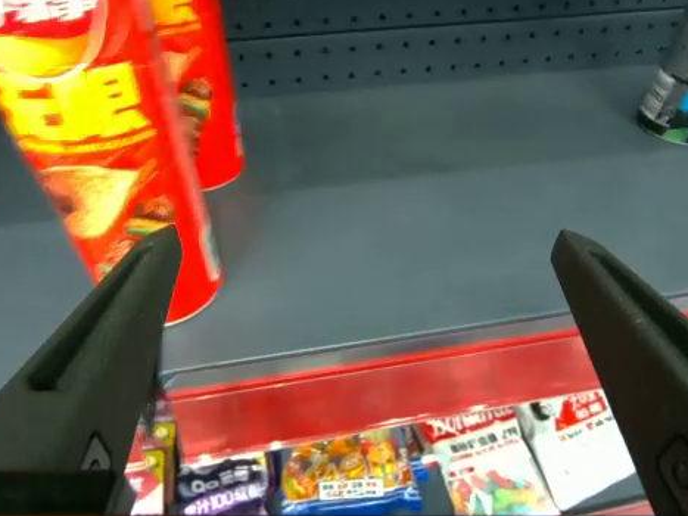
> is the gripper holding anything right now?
no, nothing between the fingers
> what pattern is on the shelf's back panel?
rows of small holes
> The spot at pixel (221, 441): more than 40 centimetres from the lens or not?
nope
> Work out how far the spot at pixel (161, 457) is from the camera's viewpoint.
Close to 58.8 centimetres.
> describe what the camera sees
A gripper's two dark fingers face a mostly empty grey store shelf with red cylindrical containers on the left, a dark container at the right edge, and colorful snack packets below.
> When you look at this picture and think about how far things are from the camera, which would you say is nearer, the red cans @ (143, 142) or the spot at pixel (444, 33)?
The red cans @ (143, 142) are in front.
> Which is nearer to the camera, would you say: the spot at pixel (413, 410) or the spot at pixel (351, 74)?
The spot at pixel (413, 410) is in front.
